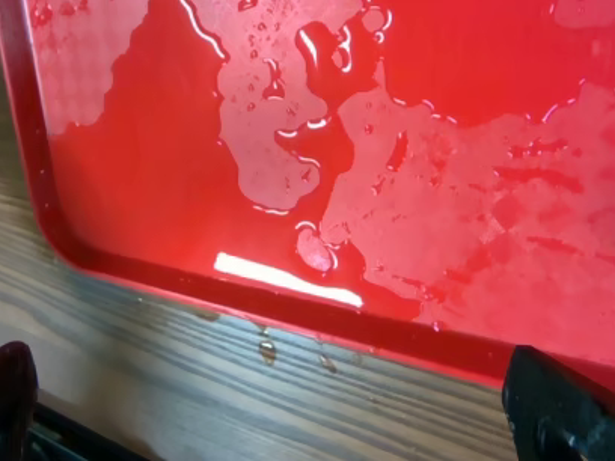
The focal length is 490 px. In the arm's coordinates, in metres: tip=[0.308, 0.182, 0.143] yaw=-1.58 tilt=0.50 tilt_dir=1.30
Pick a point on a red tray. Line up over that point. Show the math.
Red tray: at (386, 127)
Going straight down, the gripper lands at: (427, 176)
Offset right in the image ≈ -0.020 m
Offset up in the image ≈ 0.021 m
Image right, in the arm's axes = (cos(yaw), sin(yaw)) = (cos(-1.58), sin(-1.58)) = (-0.009, -1.000)
Image up, in the arm's axes = (-sin(yaw), cos(yaw)) = (1.000, -0.009)
Move = offset right × image right + offset up × image up = -0.020 × (-0.009, -1.000) + 0.021 × (1.000, -0.009) = (0.021, 0.020) m
Goal = tip + move = (0.308, 0.182) + (0.021, 0.020) = (0.329, 0.202) m
Distance to move = √(0.021² + 0.020²) = 0.029 m
Lined up before moving (within 0.02 m)? 0.029 ≥ 0.02, so no
